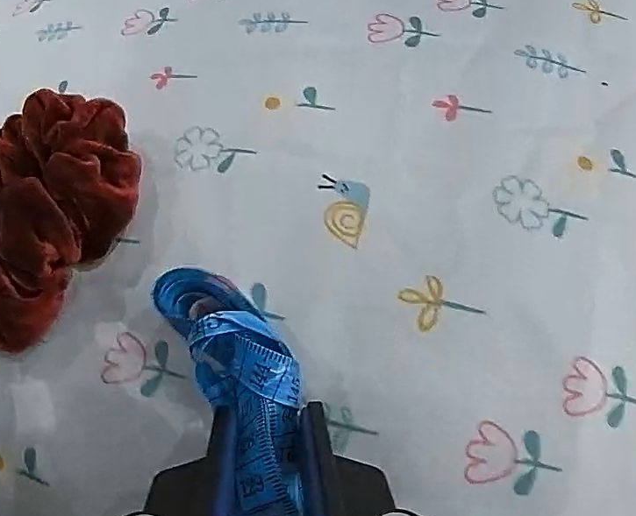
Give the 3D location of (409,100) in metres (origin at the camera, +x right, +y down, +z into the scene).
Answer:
(0.028, -0.048, 0.161)

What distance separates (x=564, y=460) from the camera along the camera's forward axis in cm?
11.5

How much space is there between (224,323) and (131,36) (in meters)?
0.133

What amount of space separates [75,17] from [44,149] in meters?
0.096

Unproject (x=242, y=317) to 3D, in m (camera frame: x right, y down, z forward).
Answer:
(-0.017, 0.014, 0.124)

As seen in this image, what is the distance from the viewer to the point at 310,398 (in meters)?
0.129

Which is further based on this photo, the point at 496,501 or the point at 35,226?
the point at 35,226

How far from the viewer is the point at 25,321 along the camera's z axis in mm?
134

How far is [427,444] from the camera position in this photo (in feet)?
0.397

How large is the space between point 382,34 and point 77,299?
13.0 cm

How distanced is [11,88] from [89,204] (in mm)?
95

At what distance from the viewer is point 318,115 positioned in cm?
16.2

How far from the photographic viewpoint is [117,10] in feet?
0.655

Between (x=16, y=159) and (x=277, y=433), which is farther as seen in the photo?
(x=16, y=159)

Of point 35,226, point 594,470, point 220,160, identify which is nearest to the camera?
point 594,470

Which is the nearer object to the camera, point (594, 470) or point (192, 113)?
point (594, 470)

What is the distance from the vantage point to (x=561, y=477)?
0.113 metres

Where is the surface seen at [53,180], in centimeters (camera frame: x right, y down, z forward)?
(-7.4, -2.3, 14.0)

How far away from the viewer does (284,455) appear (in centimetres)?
11.2

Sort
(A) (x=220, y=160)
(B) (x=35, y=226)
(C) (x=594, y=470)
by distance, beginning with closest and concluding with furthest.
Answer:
(C) (x=594, y=470) → (B) (x=35, y=226) → (A) (x=220, y=160)

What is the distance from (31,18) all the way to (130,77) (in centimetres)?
8.4

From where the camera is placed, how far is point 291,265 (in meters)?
0.143
